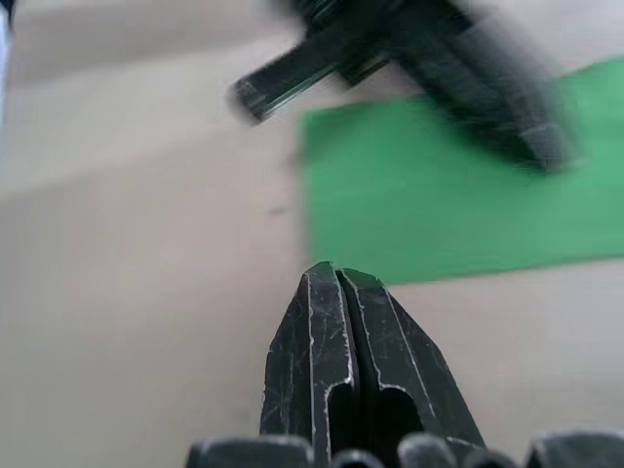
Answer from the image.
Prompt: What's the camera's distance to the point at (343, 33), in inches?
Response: ~5 inches.

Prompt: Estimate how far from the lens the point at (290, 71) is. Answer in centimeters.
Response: ~13 centimeters.

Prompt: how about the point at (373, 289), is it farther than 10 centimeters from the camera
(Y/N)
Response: N.

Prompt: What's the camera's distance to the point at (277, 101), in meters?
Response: ~0.13 meters.

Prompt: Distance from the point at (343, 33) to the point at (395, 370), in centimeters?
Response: ~11 centimeters.

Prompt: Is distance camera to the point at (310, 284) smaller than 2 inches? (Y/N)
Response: N.

